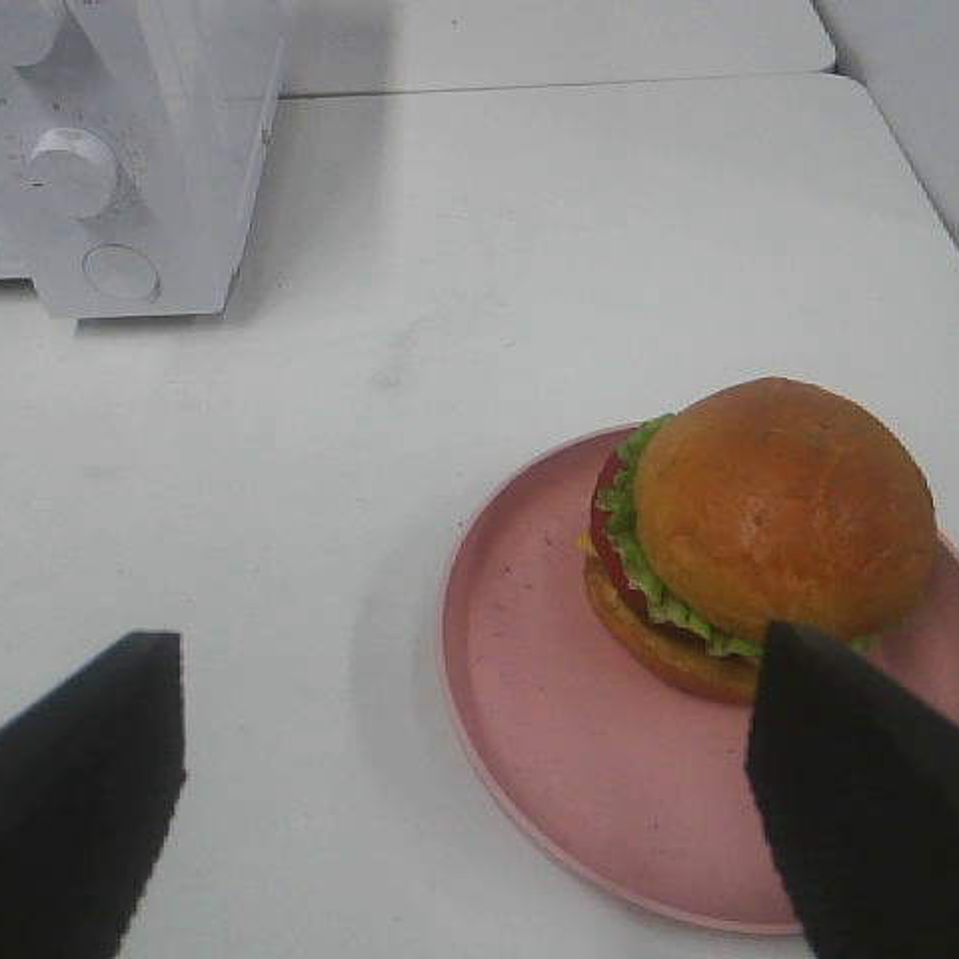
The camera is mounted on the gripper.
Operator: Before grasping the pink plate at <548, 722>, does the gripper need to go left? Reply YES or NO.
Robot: NO.
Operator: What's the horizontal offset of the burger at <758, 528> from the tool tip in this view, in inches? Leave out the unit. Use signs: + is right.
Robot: +3.9
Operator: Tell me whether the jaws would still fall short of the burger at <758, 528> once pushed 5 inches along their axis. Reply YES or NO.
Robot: YES.
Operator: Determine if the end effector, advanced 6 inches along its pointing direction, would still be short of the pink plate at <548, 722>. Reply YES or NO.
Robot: YES.
